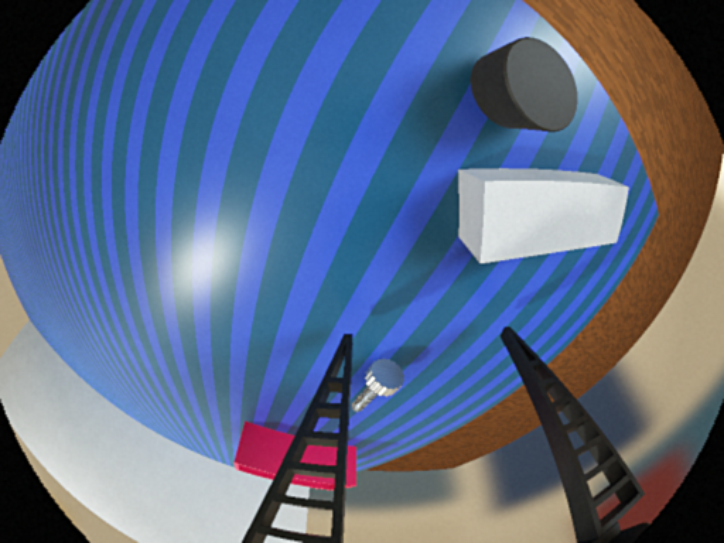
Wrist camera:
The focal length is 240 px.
how far in front of the tool tip is pixel (229, 294), along the approach
Give it in mm. -> Estimated 12 mm.
Point the gripper at the block near (536, 211): going by the camera picture, up or down? -> It has to go up to point at the block near (536, 211).
Tell the distance of the fingers tips to the bin near (272, 448). Give it in mm. -> I estimate 253 mm.
